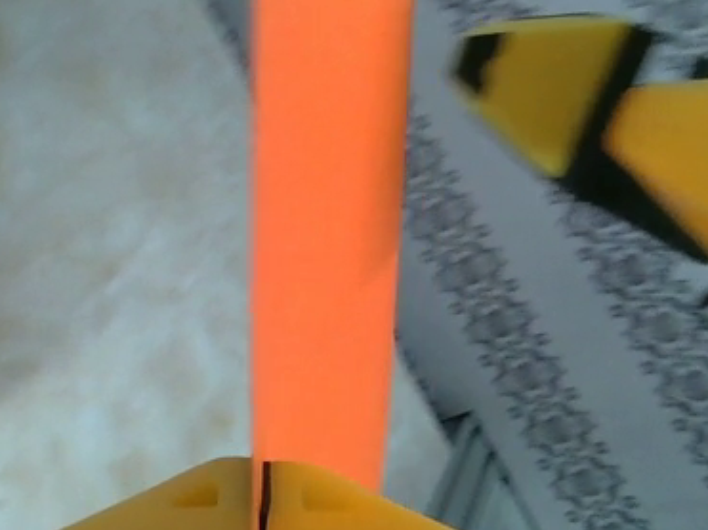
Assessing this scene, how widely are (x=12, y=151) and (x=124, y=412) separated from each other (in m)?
0.16

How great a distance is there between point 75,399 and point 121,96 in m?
0.23

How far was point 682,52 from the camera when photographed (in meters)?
0.65

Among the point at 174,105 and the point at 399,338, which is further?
the point at 399,338

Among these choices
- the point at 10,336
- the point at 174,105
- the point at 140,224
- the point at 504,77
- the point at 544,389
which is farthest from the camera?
the point at 544,389

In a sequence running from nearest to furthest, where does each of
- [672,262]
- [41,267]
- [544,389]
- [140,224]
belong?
[41,267]
[140,224]
[672,262]
[544,389]

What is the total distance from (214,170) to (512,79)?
36.4cm

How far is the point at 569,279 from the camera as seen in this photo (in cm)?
72.7

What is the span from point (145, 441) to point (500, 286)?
1.426 ft

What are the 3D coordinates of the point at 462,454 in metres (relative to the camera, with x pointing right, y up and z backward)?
(0.100, -0.178, -0.735)

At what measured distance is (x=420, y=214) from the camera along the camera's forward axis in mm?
756

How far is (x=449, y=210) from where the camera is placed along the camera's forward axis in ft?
2.45

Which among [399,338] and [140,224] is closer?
[140,224]

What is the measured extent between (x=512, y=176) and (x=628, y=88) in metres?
0.46

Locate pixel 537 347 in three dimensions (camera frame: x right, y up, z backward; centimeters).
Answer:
(17.3, -7.9, -75.3)

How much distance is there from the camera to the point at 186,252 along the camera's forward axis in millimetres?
503

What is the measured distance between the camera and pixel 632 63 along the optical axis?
0.26 metres

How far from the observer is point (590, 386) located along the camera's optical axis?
29.40 inches

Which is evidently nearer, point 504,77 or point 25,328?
point 504,77

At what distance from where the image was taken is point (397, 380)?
69.1 centimetres

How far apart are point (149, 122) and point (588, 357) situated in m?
0.46

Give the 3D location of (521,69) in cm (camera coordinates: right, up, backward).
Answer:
(5.4, 6.4, -25.2)

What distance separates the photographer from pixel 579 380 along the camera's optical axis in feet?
2.46
